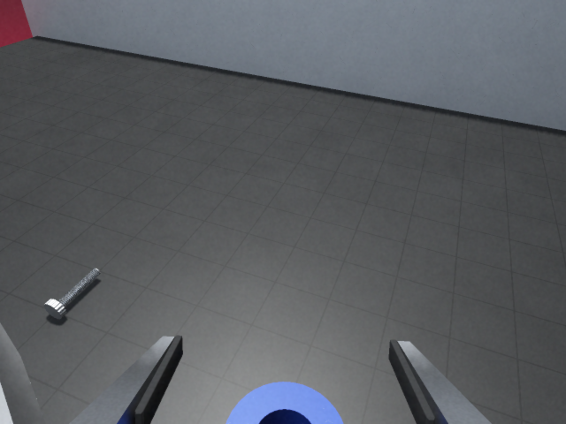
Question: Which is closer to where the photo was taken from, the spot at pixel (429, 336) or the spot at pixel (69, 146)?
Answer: the spot at pixel (429, 336)

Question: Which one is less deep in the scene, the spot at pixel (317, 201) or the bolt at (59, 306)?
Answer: the bolt at (59, 306)

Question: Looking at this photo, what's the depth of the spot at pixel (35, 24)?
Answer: 0.764 m

